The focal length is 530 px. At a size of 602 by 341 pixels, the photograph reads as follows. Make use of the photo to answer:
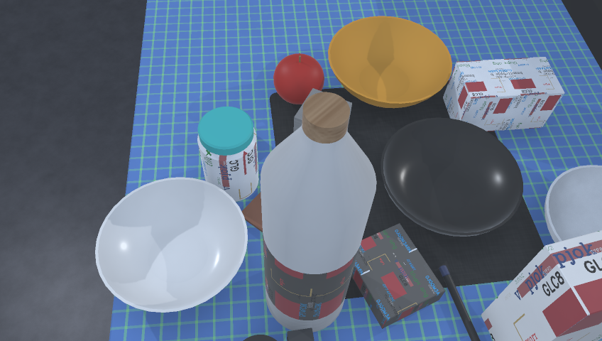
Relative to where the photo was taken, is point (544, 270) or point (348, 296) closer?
point (544, 270)

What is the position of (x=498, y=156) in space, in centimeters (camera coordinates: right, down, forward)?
(25.1, -1.8, 67.0)

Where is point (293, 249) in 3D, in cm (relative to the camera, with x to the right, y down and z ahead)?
(-0.6, 6.1, 40.8)

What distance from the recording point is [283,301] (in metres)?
0.508

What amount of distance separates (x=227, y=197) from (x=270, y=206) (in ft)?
0.768

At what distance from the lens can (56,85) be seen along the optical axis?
1.739 m

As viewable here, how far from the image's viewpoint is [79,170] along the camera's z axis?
1553mm

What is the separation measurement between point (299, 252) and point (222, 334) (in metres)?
0.207

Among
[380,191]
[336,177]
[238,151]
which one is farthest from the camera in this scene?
[380,191]

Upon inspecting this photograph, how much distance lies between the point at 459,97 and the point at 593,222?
22.6 cm

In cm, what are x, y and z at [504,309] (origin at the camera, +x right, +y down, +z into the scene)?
(20.5, 14.0, 53.1)

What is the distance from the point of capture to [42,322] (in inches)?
51.09

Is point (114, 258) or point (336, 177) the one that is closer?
point (336, 177)

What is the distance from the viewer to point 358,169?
1.208 feet

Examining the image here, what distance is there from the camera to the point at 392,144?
2.197 feet

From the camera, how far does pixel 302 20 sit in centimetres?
85.3

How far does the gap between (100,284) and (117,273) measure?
0.867 metres

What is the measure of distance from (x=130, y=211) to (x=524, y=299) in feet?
1.405

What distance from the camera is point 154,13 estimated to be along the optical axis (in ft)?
2.787

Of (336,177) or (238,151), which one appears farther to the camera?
(238,151)

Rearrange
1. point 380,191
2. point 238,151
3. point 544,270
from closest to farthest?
point 544,270 < point 238,151 < point 380,191

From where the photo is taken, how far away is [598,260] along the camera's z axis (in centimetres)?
43.6

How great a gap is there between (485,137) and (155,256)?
1.426 feet
